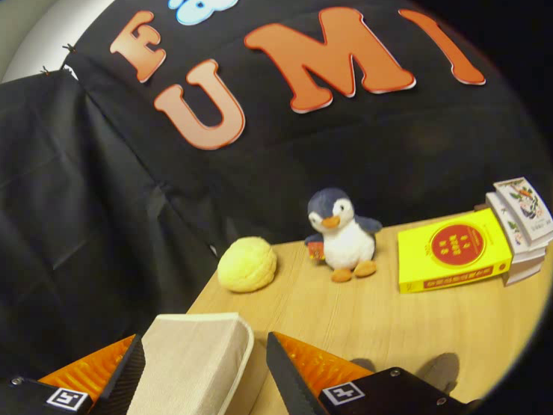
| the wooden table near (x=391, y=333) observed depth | 0.35 m |
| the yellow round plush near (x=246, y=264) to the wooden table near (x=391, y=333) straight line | 0.40 m |
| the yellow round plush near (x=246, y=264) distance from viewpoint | 0.60 m |
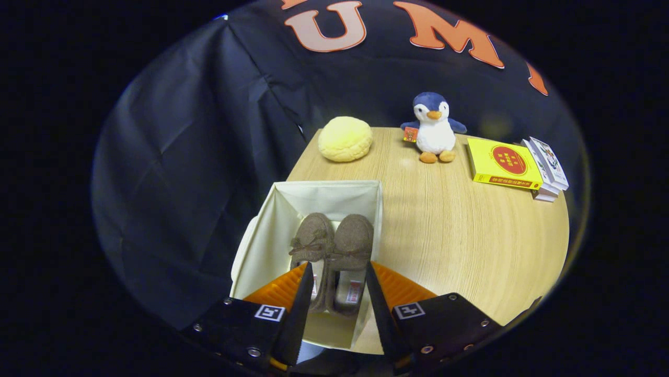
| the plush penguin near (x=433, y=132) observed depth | 0.39 m |
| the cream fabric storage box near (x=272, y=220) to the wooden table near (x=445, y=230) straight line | 0.37 m |
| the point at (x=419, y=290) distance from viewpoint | 0.09 m |
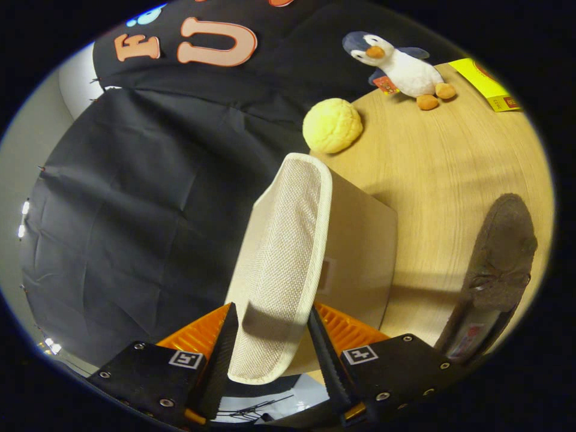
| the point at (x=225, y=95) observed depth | 0.74 m |
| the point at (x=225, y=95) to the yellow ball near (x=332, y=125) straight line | 0.66 m |
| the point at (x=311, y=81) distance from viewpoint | 0.58 m |
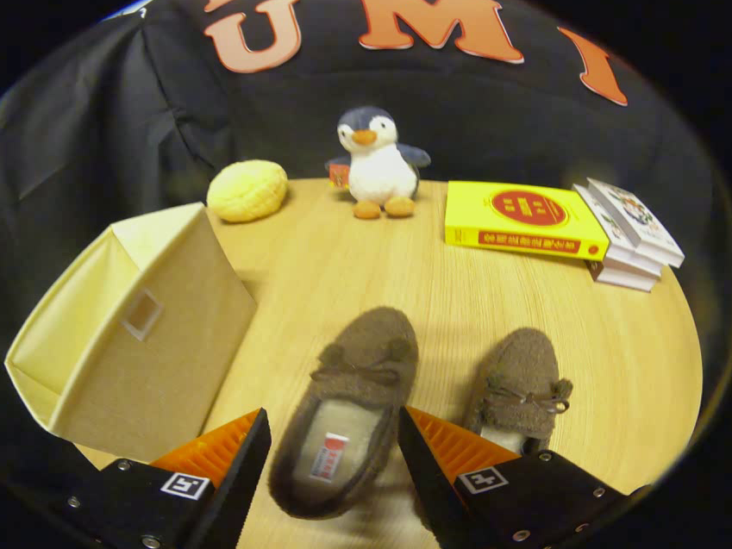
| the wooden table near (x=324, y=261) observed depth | 0.44 m |
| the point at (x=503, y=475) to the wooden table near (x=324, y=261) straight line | 0.40 m |
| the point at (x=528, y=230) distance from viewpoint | 0.37 m |
